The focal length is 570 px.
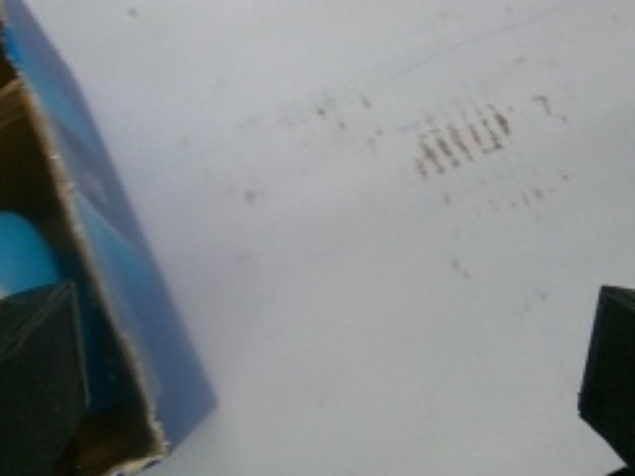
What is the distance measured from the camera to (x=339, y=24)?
1.326 feet

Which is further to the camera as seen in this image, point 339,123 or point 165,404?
point 339,123

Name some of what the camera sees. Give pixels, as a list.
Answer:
- box (118, 269)

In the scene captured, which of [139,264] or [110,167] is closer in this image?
[139,264]

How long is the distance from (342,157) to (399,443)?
19.2cm

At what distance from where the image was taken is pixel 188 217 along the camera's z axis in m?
0.371

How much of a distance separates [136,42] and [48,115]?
190 millimetres

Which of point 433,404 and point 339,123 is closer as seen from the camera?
point 433,404

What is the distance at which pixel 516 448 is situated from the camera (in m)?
0.366

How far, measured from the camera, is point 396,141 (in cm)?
39.3

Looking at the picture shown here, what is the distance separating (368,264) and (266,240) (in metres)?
0.069

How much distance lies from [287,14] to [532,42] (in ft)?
0.567

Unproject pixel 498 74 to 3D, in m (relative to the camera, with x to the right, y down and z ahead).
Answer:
(0.124, -0.113, 0.408)

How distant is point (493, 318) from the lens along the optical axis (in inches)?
14.91

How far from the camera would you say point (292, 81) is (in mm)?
394

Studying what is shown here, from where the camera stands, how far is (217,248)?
0.369 metres

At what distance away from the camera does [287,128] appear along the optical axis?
0.387 m

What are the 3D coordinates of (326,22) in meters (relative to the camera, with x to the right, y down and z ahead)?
(0.005, -0.151, 0.403)
